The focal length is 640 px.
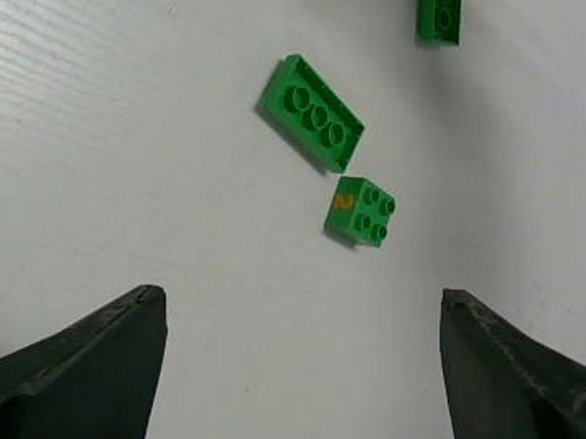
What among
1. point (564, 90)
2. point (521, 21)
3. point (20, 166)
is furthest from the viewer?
point (564, 90)

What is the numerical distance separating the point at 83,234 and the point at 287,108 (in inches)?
4.78

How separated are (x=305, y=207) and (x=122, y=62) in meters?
0.127

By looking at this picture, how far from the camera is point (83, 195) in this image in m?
0.266

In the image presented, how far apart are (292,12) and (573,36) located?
0.351m

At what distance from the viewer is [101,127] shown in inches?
10.58

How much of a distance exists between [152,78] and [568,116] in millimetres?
432

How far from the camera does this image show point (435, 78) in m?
0.426

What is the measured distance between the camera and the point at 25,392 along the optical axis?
8.6 centimetres

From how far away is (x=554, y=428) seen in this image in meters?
0.074

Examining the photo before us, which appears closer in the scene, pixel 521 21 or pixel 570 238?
pixel 521 21

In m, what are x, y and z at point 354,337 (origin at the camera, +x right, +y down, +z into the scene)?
(0.038, 0.073, 0.394)

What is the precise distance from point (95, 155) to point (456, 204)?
0.277 m

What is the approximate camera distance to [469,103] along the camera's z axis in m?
0.458

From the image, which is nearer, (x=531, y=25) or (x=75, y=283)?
(x=75, y=283)

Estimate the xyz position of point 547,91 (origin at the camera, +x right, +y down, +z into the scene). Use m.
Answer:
(0.220, -0.110, 0.542)

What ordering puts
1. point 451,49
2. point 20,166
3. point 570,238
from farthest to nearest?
point 570,238
point 451,49
point 20,166

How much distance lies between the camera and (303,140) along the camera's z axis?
1.107ft

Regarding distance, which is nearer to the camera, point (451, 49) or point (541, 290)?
point (451, 49)

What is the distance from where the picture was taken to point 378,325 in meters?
0.409

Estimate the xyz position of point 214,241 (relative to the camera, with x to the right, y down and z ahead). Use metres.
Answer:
(-0.038, 0.011, 0.314)

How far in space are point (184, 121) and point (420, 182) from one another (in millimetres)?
188

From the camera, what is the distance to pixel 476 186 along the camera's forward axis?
475mm
